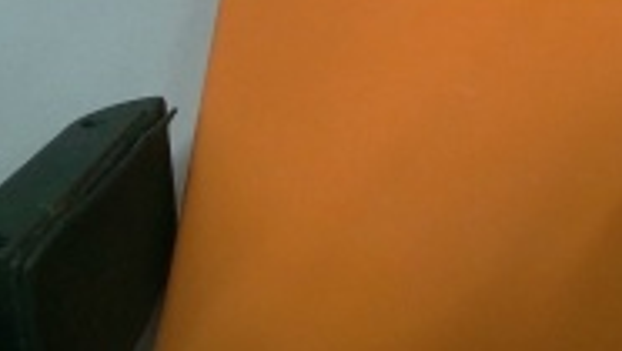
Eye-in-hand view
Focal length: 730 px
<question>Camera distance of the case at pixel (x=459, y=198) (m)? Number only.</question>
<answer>0.084</answer>
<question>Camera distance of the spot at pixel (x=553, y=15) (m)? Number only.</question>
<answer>0.090</answer>
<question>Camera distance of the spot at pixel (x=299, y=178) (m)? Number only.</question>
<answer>0.087</answer>
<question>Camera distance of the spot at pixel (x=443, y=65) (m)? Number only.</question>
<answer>0.089</answer>
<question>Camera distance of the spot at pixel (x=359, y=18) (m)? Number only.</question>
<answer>0.092</answer>
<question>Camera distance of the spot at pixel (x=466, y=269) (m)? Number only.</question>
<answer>0.082</answer>
